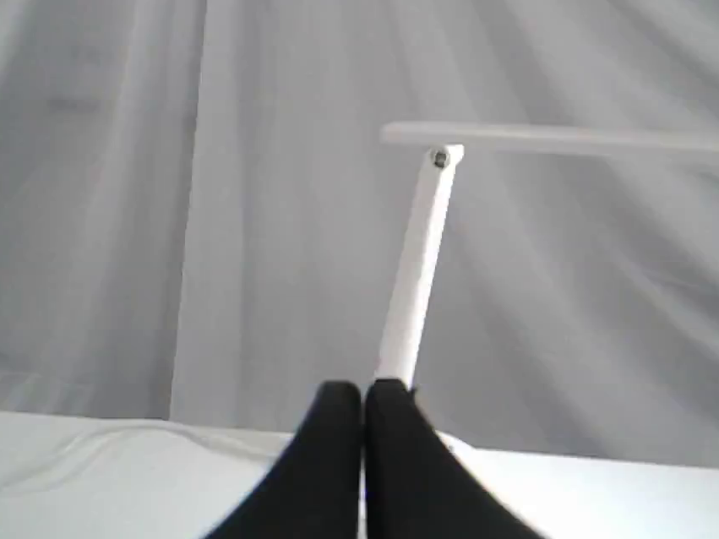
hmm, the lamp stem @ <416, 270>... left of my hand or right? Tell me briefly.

Hmm, right.

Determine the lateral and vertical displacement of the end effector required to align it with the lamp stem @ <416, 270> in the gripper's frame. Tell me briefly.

Shift 5.0 centimetres right and 13.7 centimetres down.

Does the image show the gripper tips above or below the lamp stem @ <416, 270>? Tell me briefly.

The gripper tips appear below the lamp stem @ <416, 270> in the image.

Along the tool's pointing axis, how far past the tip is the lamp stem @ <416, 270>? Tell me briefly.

It's 42.2 centimetres.

